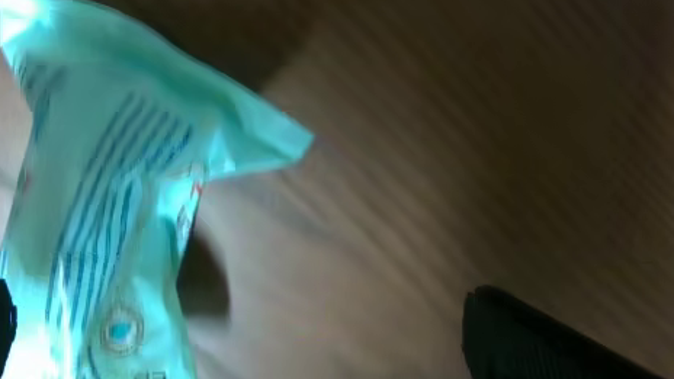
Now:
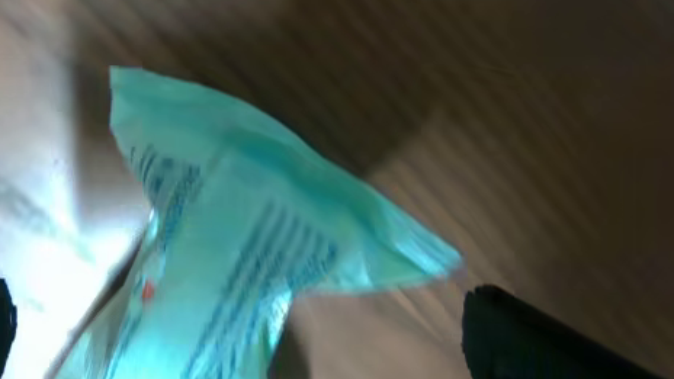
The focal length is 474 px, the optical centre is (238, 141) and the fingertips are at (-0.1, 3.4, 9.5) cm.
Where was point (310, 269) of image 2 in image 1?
[165, 150]
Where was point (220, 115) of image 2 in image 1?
[90, 25]
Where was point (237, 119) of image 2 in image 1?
[106, 28]
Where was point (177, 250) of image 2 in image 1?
[44, 137]
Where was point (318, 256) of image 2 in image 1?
[174, 138]
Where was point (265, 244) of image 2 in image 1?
[121, 127]
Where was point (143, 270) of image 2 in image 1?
[24, 166]
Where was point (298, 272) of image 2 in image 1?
[152, 152]
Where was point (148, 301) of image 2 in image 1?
[26, 190]
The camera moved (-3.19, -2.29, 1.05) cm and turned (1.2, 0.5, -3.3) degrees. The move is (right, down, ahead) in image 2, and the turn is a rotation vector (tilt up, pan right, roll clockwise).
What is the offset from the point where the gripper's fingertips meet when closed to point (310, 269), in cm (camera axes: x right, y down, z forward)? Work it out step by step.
Same point in image 1: (165, 150)
Lens distortion: small
Corrected for the turn = (165, 150) rotated by (-1.2, -0.5, 3.3) degrees = (160, 156)
Parallax in x = 160 - 310 = -150 px
Pixels from centre = 160 - 238 = -78 px
Depth = (focal length · move right - pixels from centre · move ahead) / parallax = (474 · (-3.19) - (-78) · 1.05) / (-150) = (-1512.06 - (-81.9)) / (-150) = -1430.16 / (-150) = 9.5 cm
Right of the camera = (x - centre x) · depth / focal length = (310 - 238) · 9.5 / 474 = 1.4 cm
Down from the camera = (y - centre y) · depth / focal length = (269 - 141) · 9.5 / 474 = 2.6 cm
From the fingertips = (right, down, depth) - fingertips = (1.4, 2.6, 9.5) - (-0.1, 3.4, 9.5) = (1.5, -0.8, 0.0) cm
If I closed now, would that point be between the fingertips? yes
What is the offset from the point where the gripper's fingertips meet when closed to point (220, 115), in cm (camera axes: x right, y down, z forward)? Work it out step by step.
Same point in image 1: (90, 25)
Lens distortion: small
Corrected for the turn = (90, 25) rotated by (-1.2, -0.5, 3.3) degrees = (93, 27)
Parallax in x = 93 - 220 = -127 px
Pixels from centre = 93 - 238 = -145 px
Depth = (focal length · move right - pixels from centre · move ahead) / parallax = (474 · (-3.19) - (-145) · 1.05) / (-127) = (-1512.06 - (-152.25)) / (-127) = -1359.81 / (-127) = 10.7 cm
Right of the camera = (x - centre x) · depth / focal length = (220 - 238) · 10.7 / 474 = -0.4 cm
Down from the camera = (y - centre y) · depth / focal length = (115 - 141) · 10.7 / 474 = -0.6 cm
From the fingertips = (right, down, depth) - fingertips = (-0.4, -0.6, 10.7) - (-0.1, 3.4, 9.5) = (-0.3, -4.0, 1.2) cm
If I closed now, would that point be between the fingertips? no
